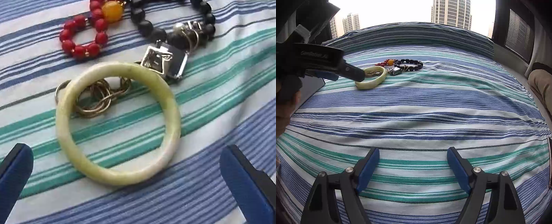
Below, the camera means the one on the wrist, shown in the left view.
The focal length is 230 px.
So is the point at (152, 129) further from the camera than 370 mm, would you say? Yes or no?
no

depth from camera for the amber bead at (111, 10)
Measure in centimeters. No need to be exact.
The amber bead at (111, 10) sits about 17 cm away.

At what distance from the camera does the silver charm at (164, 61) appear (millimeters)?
171 mm, roughly.

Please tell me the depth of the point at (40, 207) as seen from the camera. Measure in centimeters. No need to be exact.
About 13 cm.

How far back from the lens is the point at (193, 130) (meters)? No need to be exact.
Looks like 0.17 m.

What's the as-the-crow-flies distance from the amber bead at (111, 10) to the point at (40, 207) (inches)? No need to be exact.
Around 6 in.

